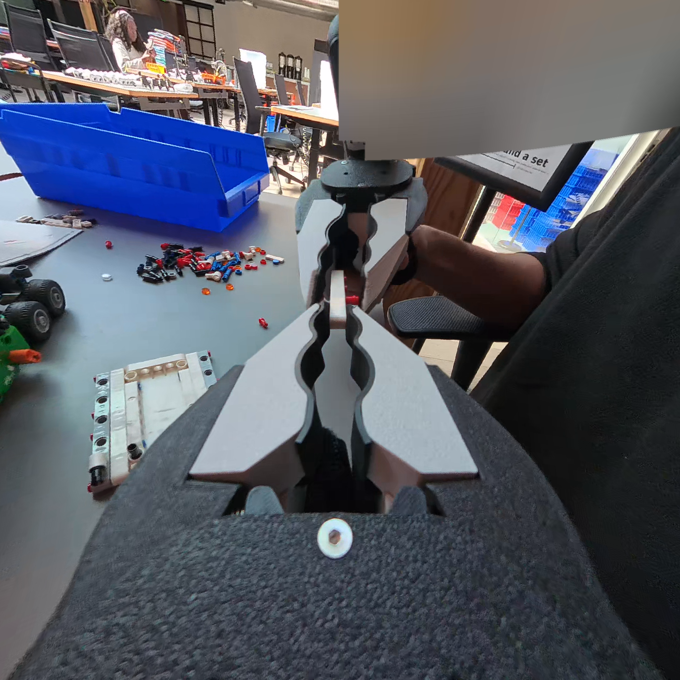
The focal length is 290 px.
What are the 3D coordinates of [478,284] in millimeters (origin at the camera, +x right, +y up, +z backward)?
(154, 62, -317)

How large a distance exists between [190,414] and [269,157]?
411.8cm

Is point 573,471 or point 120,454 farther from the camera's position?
point 573,471

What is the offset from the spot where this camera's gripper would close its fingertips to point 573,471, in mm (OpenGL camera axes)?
(150, -99, -31)

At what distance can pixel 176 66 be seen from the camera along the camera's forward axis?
3.256m

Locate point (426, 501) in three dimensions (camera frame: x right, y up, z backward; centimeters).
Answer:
(1.8, -3.4, -6.1)

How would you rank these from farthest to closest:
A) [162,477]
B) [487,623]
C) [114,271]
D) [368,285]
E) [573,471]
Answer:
[114,271] > [573,471] > [368,285] > [162,477] > [487,623]

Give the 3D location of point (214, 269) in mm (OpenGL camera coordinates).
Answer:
(-146, 82, -332)

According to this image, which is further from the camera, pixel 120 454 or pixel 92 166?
pixel 92 166

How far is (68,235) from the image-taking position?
1.121ft

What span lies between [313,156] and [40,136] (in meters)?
2.604

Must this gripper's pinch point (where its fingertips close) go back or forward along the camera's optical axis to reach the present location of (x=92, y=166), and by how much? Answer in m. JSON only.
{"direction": "forward", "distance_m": 0.215}

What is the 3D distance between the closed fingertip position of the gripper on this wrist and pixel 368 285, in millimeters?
25

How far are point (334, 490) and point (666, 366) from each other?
7.54 inches

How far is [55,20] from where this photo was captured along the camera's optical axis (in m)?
4.797

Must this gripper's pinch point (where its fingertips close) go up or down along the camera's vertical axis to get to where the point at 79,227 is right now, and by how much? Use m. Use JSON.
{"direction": "up", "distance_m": 0.127}

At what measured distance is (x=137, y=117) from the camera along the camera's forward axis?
1.622ft

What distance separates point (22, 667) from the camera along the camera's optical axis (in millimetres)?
40

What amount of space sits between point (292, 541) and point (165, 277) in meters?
0.331

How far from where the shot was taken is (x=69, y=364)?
210mm

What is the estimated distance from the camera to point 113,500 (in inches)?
2.32

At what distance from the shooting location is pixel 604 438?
6.32 inches

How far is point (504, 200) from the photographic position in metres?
3.218

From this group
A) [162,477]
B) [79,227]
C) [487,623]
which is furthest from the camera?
[79,227]

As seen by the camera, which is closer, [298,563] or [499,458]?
[298,563]

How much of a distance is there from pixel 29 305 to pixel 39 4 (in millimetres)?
8495

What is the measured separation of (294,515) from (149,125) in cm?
68.7
